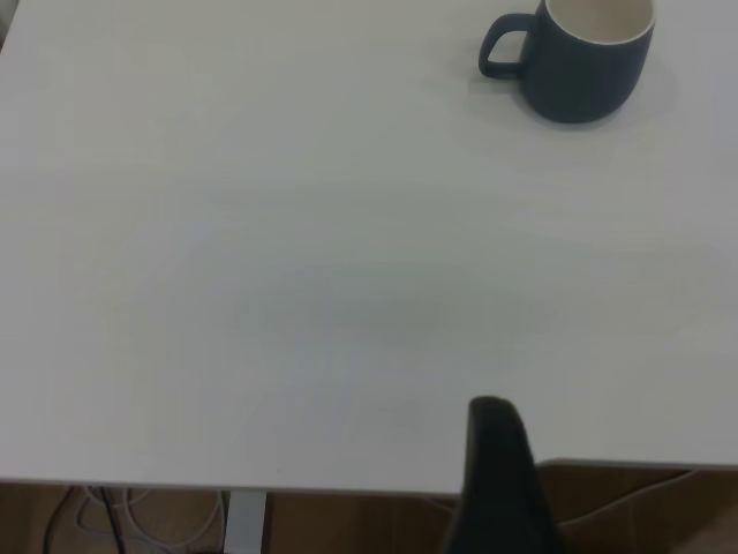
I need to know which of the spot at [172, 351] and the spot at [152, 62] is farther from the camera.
spot at [152, 62]
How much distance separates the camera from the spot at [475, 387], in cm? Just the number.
47.1
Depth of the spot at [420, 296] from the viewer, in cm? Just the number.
50.0
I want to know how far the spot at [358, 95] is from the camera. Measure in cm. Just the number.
57.7
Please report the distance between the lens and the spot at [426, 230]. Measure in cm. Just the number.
52.3
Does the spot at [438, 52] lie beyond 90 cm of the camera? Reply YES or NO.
NO.
